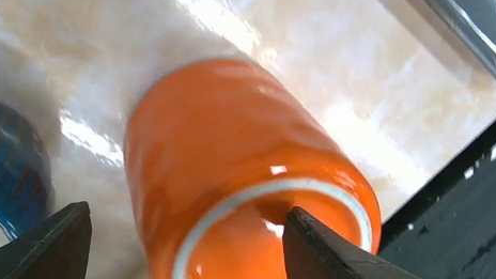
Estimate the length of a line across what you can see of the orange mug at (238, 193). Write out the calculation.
Physical span ≈ 7.4 cm
Edges: (151, 277), (314, 122)
Span in the image = √((314 - 151)² + (277 - 122)²) = 225 px
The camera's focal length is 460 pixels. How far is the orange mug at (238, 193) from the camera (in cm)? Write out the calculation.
Distance from the camera = focal length × physical span / span in the image = 460 × 7.4 / 225 = 15.1 cm
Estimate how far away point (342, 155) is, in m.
0.144
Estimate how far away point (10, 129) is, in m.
0.179
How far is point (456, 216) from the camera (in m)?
0.278
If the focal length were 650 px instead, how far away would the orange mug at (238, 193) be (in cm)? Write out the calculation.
Distance from the camera = focal length × physical span / span in the image = 650 × 7.4 / 225 = 21.4 cm
